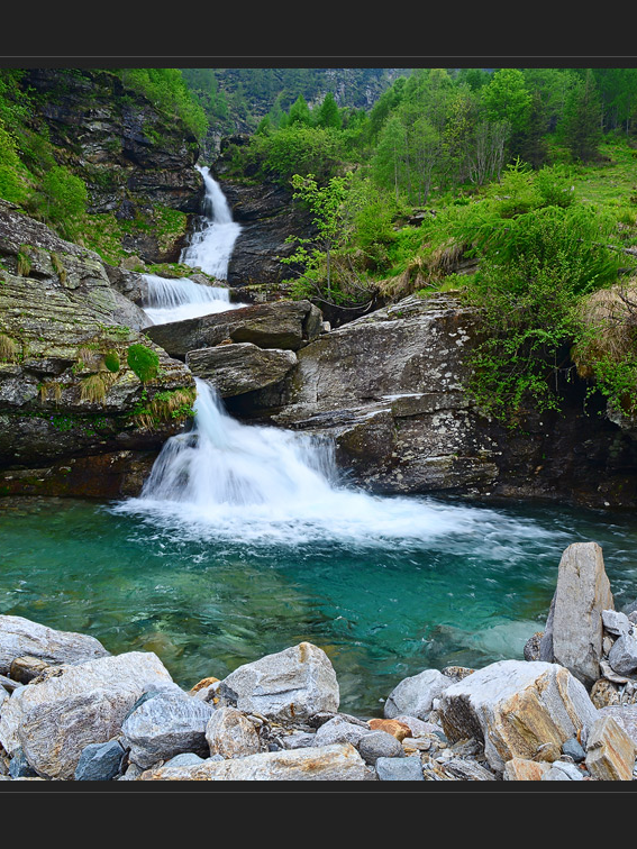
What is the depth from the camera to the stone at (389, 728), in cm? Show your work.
Edges: (369, 720), (410, 736)
True size parallel to the image plane: about 27.2 cm
Size in the image = sqrt((410 - 369)^2 + (736 - 720)^2) = 44 px
Focal length: about 450 px
Depth = focal length * true size / size in the image = 450 * 27.2 / 44 = 278.2 cm
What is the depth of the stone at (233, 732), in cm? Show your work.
Edges: (205, 732), (259, 732)
True size parallel to the image plane: about 28.2 cm
Size in the image = 259 - 205 = 54 px
Depth = focal length * true size / size in the image = 450 * 28.2 / 54 = 235.0 cm
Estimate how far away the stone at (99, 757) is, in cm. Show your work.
Edges: (78, 760), (124, 760)
True size parallel to the image plane: about 23.1 cm
Size in the image = 124 - 78 = 46 px
Depth = focal length * true size / size in the image = 450 * 23.1 / 46 = 226.0 cm
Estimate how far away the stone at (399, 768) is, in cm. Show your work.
Edges: (374, 768), (423, 768)
True size parallel to the image plane: about 23.2 cm
Size in the image = 423 - 374 = 49 px
Depth = focal length * true size / size in the image = 450 * 23.2 / 49 = 213.1 cm
